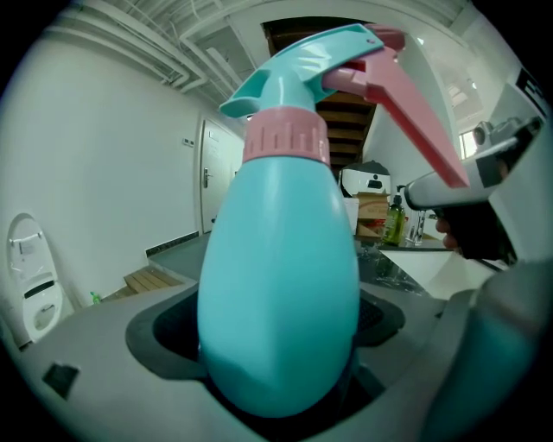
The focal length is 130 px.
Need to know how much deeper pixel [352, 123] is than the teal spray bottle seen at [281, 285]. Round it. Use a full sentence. Taking the teal spray bottle seen at [281, 285] as the reference, pixel [352, 123] is farther away by 140 cm.
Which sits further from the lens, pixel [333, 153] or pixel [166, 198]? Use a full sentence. In terms of distance to the camera, between pixel [166, 198] and pixel [333, 153] the larger belongs to pixel [333, 153].
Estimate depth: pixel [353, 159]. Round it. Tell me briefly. Looking through the camera, pixel [353, 159] is about 203 cm away.
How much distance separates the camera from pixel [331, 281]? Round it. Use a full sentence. From where the picture was taken, pixel [331, 281] is about 5 cm away.
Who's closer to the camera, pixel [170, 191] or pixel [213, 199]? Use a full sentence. Of pixel [170, 191] and pixel [213, 199], the lower depth value goes to pixel [170, 191].
